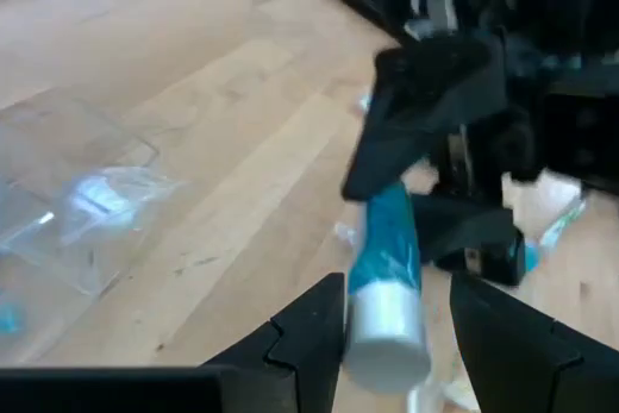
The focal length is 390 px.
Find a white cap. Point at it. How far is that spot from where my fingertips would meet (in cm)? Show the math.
Where the fingertips would meet: at (396, 285), depth ≈ 11.0 cm
White cap: at (385, 324), depth ≈ 9.5 cm
Forward = object depth - fingertip depth = 9.5 - 11.0 = -1.5 cm
Right of the fingertips ≈ -0.4 cm
Down from the fingertips ≈ 0.7 cm
Distance = √(forward² + right² + down²) = √((-1.5)² + (-0.4)² + 0.7²) = 1.7 cm
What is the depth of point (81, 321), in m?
0.22
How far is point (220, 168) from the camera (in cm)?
31.5
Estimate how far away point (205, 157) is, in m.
0.31
